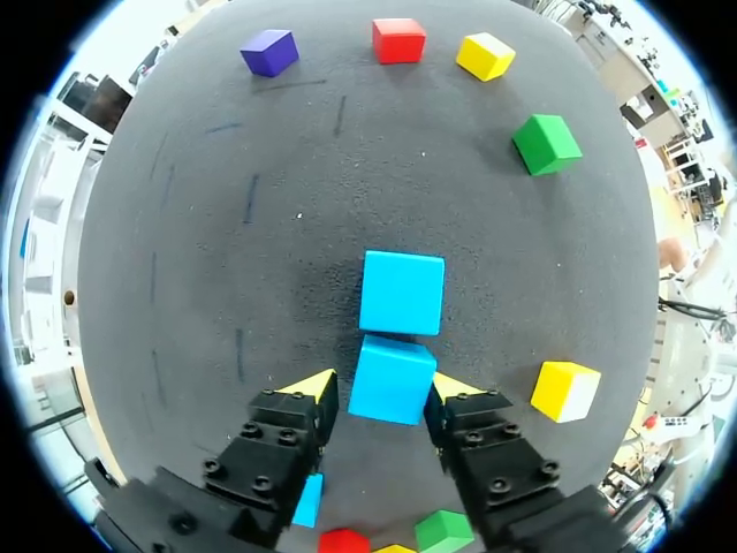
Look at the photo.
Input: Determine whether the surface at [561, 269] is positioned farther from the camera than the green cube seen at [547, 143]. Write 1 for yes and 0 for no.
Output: 1
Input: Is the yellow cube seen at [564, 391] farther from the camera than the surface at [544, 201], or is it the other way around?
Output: The surface at [544, 201]
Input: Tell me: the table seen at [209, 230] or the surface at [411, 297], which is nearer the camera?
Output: The surface at [411, 297]
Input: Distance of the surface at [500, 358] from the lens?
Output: 0.118 m
